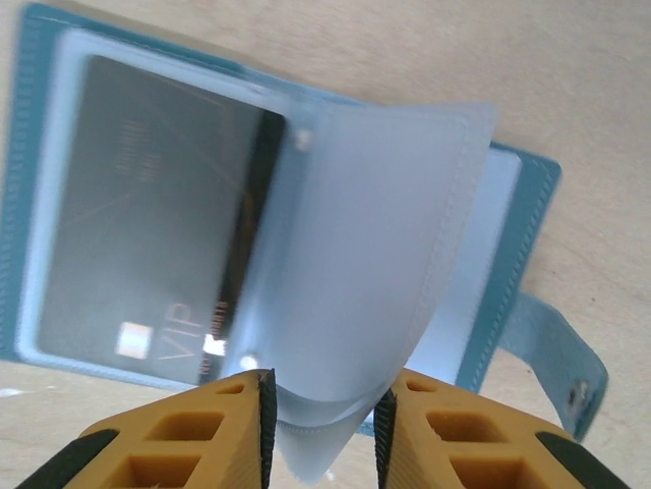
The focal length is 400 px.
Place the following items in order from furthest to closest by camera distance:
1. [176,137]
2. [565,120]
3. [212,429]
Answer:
[565,120], [176,137], [212,429]

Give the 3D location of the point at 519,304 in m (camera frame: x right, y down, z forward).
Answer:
(0.067, 0.021, 0.136)

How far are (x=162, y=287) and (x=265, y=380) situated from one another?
0.169 ft

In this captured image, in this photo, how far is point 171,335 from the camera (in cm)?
12.2

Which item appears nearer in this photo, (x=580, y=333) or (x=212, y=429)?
(x=212, y=429)

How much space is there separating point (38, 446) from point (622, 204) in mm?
217

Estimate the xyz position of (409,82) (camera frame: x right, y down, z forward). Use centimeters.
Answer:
(2.6, -4.9, 12.2)

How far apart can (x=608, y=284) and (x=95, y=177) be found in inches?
6.73

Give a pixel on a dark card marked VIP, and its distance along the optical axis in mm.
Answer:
(142, 234), 112 mm

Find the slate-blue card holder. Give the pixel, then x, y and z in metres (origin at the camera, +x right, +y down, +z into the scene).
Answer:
(530, 218), at (0.064, -0.007, 0.123)

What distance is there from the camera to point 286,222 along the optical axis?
0.12 m

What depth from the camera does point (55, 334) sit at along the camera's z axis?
4.64 inches

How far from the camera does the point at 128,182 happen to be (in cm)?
10.8

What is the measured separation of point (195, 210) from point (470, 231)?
0.08 m

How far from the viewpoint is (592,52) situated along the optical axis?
125 millimetres

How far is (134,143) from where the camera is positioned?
4.19 inches

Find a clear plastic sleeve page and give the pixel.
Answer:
(376, 255)

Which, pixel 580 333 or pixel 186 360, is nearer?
pixel 186 360

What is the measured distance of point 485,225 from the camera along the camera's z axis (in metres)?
0.12

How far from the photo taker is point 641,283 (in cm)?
14.3
